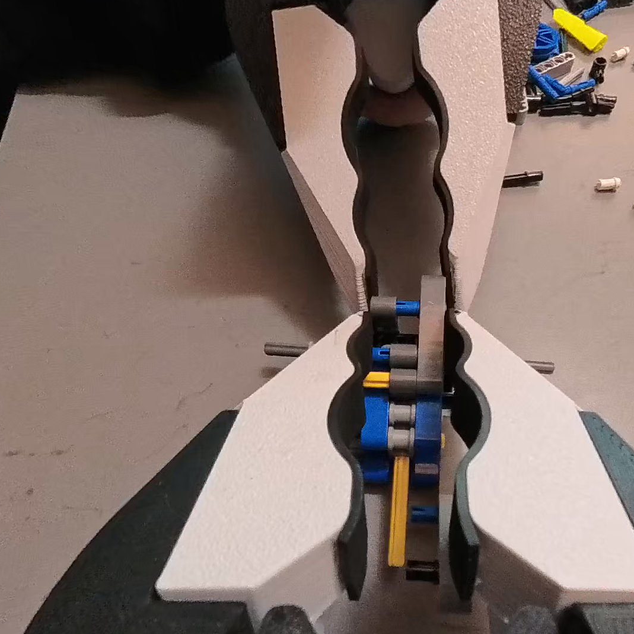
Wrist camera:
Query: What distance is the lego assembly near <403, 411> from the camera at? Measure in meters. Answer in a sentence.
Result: The depth at the lego assembly near <403, 411> is 0.139 meters.
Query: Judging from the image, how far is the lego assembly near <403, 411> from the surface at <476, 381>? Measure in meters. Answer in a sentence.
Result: The distance of the lego assembly near <403, 411> from the surface at <476, 381> is about 0.046 meters.
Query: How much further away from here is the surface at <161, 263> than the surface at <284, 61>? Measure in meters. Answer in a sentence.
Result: The camera's distance to the surface at <161, 263> is greater than its distance to the surface at <284, 61> by 0.064 meters.
